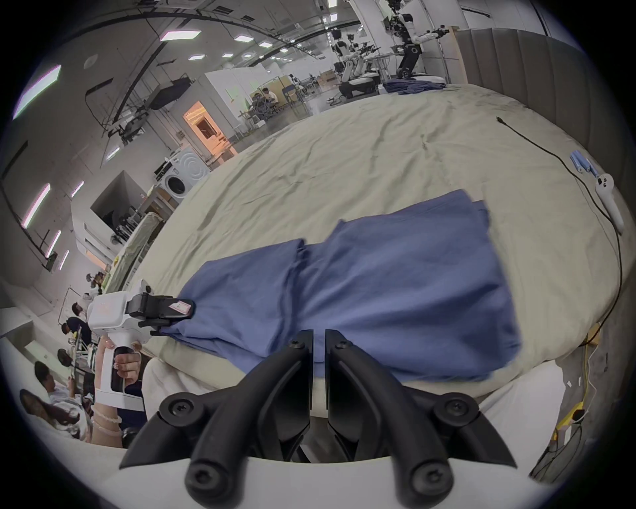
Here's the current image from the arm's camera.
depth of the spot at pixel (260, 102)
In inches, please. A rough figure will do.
191 in
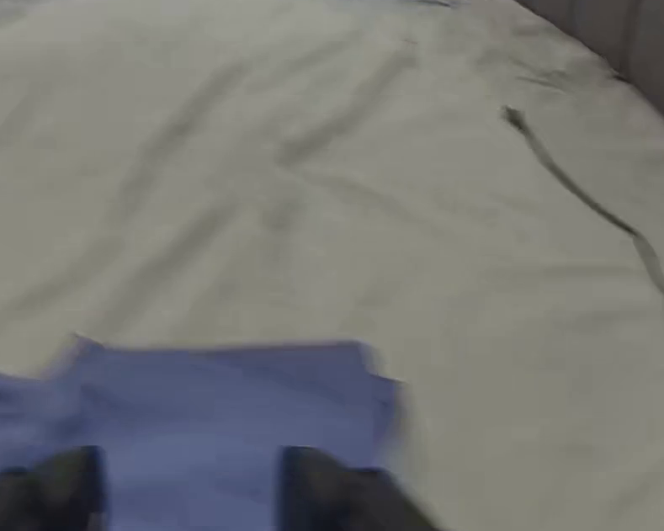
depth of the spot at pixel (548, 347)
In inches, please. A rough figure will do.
13 in
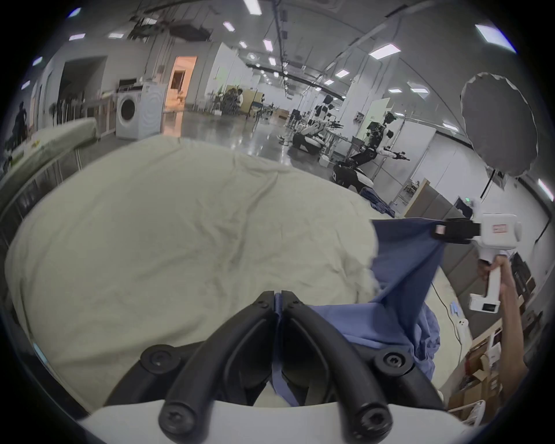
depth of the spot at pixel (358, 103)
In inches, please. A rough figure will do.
172 in
